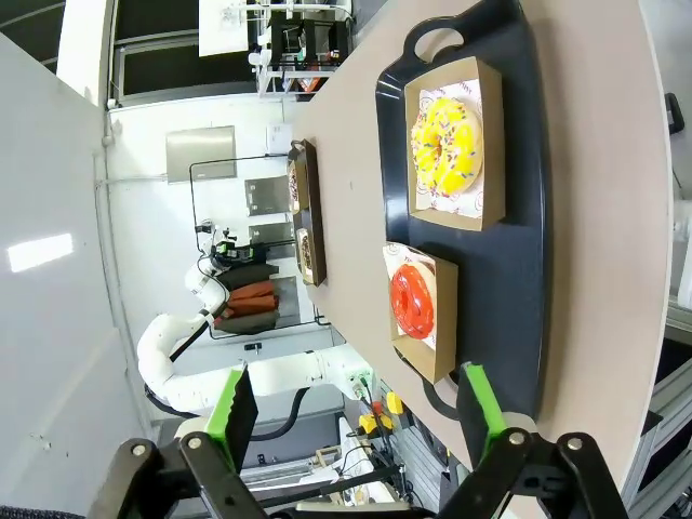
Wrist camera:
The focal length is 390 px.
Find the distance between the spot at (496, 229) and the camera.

0.34m.

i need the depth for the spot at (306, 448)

Roughly 4.77m.

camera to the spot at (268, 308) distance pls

It's about 4.38m away.

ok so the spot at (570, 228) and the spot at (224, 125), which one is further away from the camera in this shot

I think the spot at (224, 125).

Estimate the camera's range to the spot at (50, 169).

About 2.55m.

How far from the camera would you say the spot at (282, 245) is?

About 4.50m from the camera.

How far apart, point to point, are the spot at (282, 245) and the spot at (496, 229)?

It's about 4.26m.

